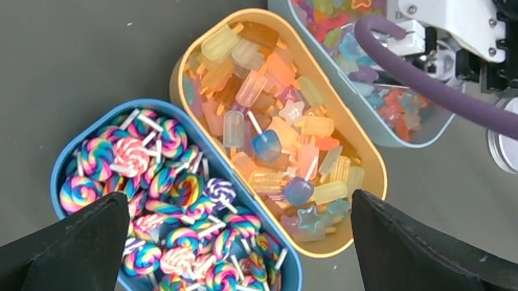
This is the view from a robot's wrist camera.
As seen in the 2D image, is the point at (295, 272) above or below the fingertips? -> Below
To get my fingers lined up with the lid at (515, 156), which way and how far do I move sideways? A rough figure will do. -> Right: 0.29 m
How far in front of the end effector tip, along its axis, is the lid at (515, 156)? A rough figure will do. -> 0.19 m
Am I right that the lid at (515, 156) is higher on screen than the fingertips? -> Yes
